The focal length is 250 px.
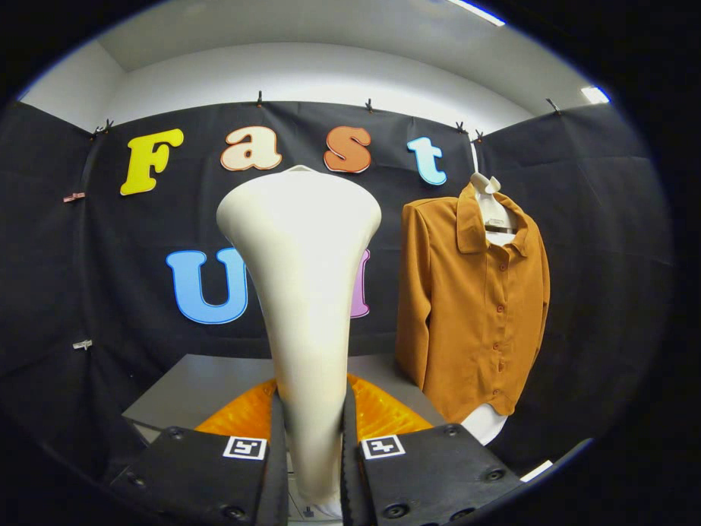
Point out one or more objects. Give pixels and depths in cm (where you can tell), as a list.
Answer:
- white garment steamer (304, 269): 10.0 cm
- brown button-up shirt (473, 307): 45.4 cm
- black cloth wall (52, 277)
- grey table (188, 391): 34.3 cm
- white hanger (491, 204)

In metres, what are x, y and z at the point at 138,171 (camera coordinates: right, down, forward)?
(-0.815, -0.439, 0.649)

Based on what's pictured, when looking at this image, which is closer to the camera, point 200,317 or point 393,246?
point 200,317

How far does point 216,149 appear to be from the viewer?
0.763 meters

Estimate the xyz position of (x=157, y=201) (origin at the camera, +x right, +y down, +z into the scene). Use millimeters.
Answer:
(-705, -276, 696)

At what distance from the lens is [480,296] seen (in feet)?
1.508

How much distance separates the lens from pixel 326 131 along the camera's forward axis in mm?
912

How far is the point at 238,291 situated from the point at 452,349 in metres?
0.722

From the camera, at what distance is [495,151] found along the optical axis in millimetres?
1090

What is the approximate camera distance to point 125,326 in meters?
0.655

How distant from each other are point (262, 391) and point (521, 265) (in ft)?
1.974

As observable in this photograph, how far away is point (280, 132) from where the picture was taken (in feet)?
2.788

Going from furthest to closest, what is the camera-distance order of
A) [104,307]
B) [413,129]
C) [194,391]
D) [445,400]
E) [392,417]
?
1. [413,129]
2. [104,307]
3. [445,400]
4. [194,391]
5. [392,417]

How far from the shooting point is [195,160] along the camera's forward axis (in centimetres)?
73.7

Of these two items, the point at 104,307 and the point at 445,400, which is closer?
the point at 445,400

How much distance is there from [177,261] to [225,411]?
34.35 inches

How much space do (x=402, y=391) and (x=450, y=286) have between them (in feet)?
0.798

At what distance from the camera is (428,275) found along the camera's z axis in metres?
0.438
